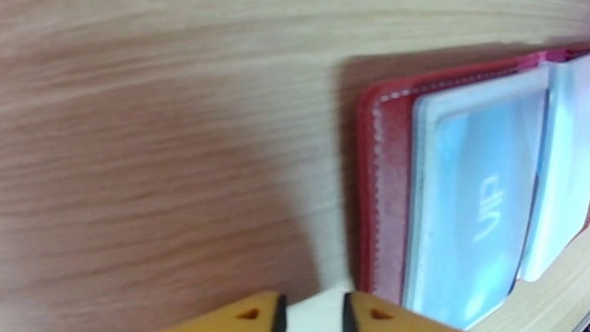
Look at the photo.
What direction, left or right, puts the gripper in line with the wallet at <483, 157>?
right
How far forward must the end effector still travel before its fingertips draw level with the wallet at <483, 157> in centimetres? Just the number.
2.2
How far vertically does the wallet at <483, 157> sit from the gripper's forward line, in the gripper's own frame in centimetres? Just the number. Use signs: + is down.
-3.0
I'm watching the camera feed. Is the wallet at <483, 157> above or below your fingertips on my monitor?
above
